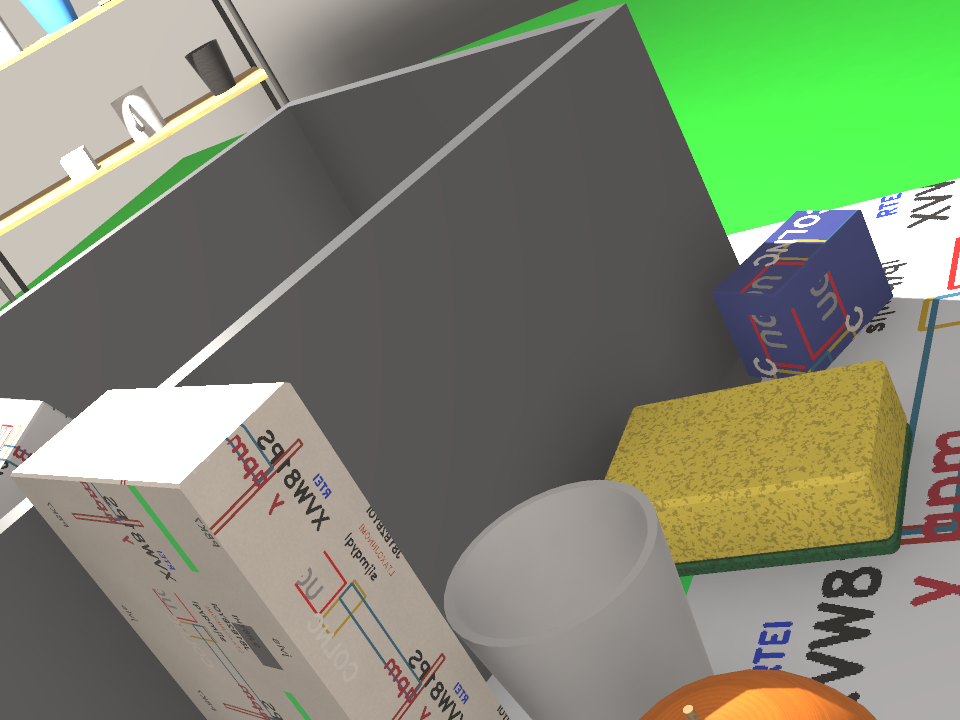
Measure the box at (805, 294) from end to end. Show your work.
Actual span ~ 7.8 cm
Edges: (741, 357), (869, 233)
Span in pixels = sqrt((869 - 741)**2 + (357 - 233)**2) = 178 px
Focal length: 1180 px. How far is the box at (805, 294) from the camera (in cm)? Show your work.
Distance from the camera = focal length * actual span / span in pixels = 1180 * 7.8 / 178 = 51.7 cm
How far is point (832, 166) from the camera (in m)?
2.515
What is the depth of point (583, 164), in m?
0.485
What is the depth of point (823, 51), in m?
3.132
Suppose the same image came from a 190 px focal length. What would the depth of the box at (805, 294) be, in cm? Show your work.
Distance from the camera = focal length * actual span / span in pixels = 190 * 7.8 / 178 = 8.3 cm
